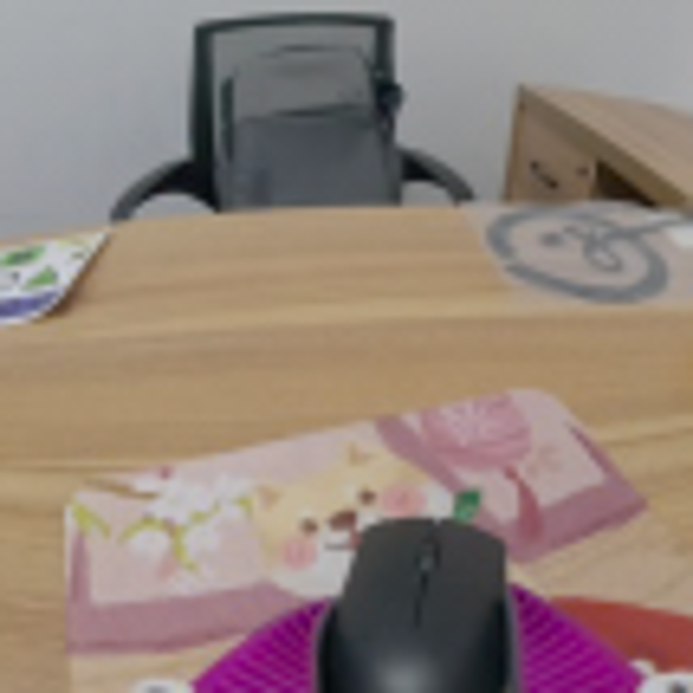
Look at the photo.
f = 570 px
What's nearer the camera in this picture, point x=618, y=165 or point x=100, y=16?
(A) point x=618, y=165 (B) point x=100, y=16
A
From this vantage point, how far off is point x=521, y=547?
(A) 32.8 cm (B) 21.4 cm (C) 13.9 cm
B
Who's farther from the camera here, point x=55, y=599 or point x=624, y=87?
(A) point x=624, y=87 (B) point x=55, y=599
A
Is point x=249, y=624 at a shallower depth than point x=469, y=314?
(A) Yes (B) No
A
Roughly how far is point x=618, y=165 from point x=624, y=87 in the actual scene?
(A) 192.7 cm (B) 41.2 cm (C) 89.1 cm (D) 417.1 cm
C
